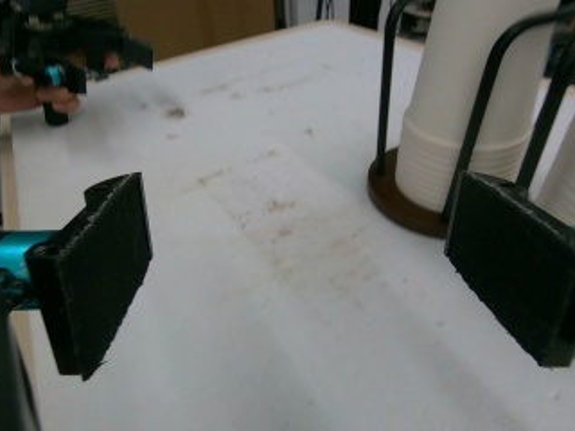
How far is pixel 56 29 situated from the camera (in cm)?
36.4

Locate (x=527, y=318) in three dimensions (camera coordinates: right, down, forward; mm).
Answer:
(49, 21, 82)

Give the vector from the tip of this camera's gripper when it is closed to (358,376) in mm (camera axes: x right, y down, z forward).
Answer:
(30, 70, 74)

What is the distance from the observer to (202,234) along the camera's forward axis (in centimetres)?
27.2

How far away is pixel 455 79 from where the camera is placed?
0.694 ft

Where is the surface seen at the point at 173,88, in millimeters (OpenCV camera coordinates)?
(-146, -162, 490)

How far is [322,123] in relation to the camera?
389 mm

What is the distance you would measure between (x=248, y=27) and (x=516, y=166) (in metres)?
2.083

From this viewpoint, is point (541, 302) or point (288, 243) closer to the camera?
point (541, 302)

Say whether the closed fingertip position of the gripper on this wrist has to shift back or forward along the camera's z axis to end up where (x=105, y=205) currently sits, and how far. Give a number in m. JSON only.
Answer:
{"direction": "back", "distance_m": 0.031}

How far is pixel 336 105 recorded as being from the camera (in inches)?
16.47

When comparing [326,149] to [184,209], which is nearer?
[184,209]

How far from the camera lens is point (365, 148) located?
0.345m

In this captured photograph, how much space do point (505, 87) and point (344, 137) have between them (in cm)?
17.1

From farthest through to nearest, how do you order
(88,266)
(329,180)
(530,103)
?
(329,180), (530,103), (88,266)

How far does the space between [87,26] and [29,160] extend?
0.149 m

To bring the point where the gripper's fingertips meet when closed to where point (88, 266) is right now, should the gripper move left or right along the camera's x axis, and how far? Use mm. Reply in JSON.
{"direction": "left", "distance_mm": 42}

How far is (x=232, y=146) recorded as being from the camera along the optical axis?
1.201 feet

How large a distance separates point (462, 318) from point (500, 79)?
12.3 cm

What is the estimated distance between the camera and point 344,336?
0.667 feet

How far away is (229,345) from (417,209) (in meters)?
0.149

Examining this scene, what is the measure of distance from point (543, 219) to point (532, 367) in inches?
5.55

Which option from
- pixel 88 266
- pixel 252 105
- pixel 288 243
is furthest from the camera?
pixel 252 105

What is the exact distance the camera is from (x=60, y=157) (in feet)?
1.224

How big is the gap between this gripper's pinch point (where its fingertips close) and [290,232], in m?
0.155

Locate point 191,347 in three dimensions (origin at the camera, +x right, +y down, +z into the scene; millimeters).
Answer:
(-51, 70, 203)

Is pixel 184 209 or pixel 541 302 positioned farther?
pixel 184 209
